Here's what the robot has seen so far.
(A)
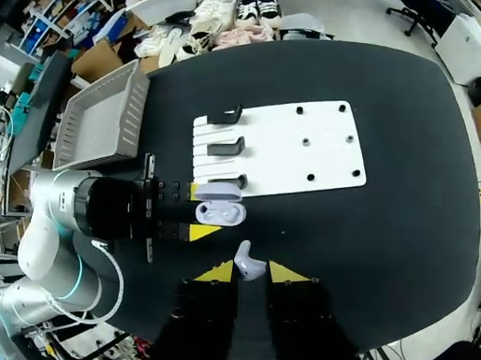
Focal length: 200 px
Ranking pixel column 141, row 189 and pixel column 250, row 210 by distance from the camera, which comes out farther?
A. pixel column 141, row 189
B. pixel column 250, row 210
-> B. pixel column 250, row 210
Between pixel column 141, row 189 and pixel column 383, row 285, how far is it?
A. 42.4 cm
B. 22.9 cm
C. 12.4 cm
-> A. 42.4 cm
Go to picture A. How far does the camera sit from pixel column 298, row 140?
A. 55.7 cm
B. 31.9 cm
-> B. 31.9 cm
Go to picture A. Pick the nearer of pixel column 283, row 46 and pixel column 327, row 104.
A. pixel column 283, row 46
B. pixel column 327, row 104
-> B. pixel column 327, row 104
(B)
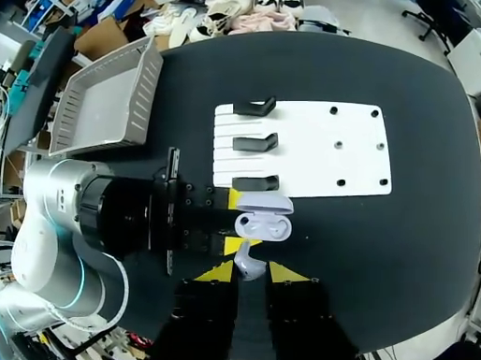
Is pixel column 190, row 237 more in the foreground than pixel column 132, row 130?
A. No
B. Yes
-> B. Yes
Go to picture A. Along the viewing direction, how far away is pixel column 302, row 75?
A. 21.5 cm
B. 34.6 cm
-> B. 34.6 cm
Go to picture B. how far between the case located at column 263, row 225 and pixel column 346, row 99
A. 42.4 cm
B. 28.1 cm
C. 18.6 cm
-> B. 28.1 cm
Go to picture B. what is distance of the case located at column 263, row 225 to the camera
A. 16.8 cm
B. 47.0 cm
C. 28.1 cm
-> A. 16.8 cm
